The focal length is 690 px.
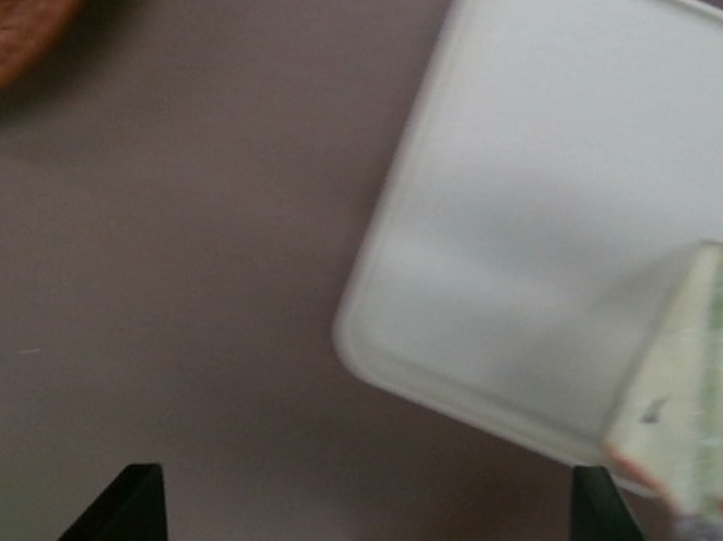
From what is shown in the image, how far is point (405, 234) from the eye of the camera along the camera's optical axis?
1.311ft

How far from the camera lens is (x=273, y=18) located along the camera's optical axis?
0.381 meters

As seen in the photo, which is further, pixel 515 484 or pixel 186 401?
pixel 186 401

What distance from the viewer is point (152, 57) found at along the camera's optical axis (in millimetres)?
404

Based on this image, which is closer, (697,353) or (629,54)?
(629,54)

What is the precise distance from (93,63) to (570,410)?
0.348 meters

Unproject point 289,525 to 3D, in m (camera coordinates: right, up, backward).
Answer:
(-0.049, -0.176, -0.487)

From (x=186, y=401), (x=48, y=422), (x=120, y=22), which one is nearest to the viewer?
(x=120, y=22)

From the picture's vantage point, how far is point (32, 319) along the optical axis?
483mm

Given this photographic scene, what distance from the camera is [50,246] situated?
0.461 meters

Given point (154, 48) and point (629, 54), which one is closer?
point (629, 54)

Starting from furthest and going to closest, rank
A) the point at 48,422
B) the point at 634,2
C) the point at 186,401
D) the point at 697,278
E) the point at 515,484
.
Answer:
1. the point at 48,422
2. the point at 186,401
3. the point at 515,484
4. the point at 697,278
5. the point at 634,2

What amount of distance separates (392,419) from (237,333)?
0.369ft

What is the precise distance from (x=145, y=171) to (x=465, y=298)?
0.207 metres

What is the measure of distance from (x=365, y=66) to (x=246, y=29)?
70 millimetres

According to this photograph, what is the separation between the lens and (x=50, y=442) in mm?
513

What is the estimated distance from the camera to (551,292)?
39.0cm

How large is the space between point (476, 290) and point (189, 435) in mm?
224

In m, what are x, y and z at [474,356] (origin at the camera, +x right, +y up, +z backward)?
(0.069, -0.052, -0.414)

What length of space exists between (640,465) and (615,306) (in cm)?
9.5

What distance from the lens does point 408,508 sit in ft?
1.509

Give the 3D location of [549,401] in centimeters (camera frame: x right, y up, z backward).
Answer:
(11.4, -7.9, -41.1)

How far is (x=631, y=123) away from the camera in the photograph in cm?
35.1
